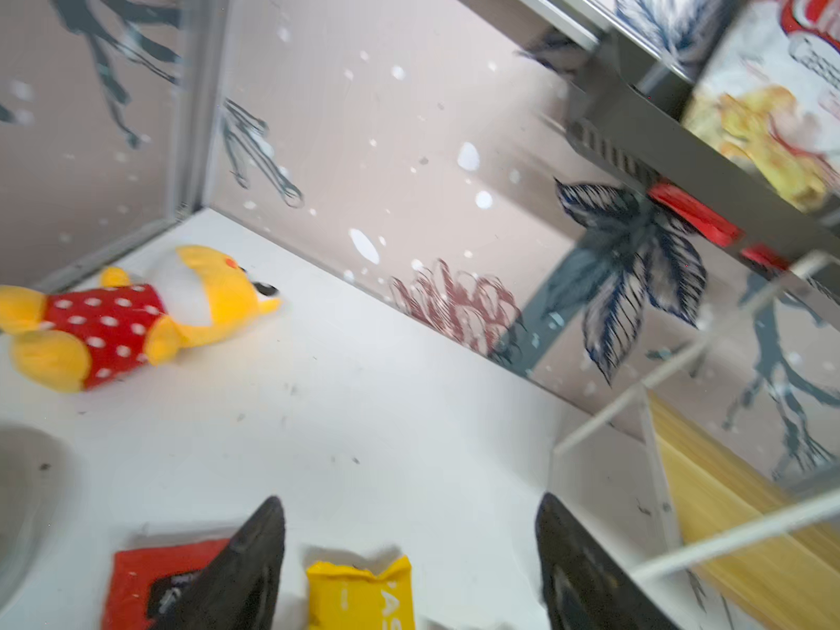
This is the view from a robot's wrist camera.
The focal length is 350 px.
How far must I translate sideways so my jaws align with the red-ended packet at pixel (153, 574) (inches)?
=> That's 6 inches left.
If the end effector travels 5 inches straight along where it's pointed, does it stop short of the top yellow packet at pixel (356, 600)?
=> no
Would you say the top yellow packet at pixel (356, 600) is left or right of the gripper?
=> Should be left.
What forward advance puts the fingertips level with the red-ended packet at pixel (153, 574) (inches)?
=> Looks like 3 inches.
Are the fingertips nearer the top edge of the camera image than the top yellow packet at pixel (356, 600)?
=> Yes.
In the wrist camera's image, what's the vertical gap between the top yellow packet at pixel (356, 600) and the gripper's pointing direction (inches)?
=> 9 inches down in the tool frame.
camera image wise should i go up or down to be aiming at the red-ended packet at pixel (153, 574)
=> The gripper should go down.
